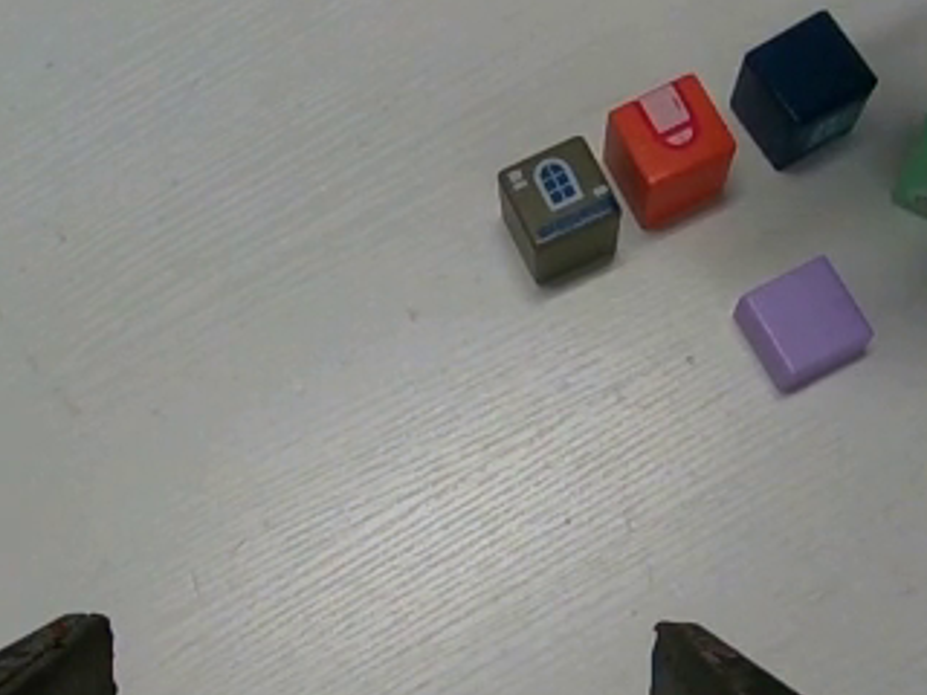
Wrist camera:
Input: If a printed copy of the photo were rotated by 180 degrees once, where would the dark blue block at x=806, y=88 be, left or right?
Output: Left.
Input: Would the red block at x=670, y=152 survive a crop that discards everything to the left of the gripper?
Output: Yes.
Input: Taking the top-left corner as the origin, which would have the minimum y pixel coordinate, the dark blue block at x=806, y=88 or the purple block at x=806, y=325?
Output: The dark blue block.
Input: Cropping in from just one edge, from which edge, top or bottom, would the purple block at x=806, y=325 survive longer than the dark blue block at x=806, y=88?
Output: Top.
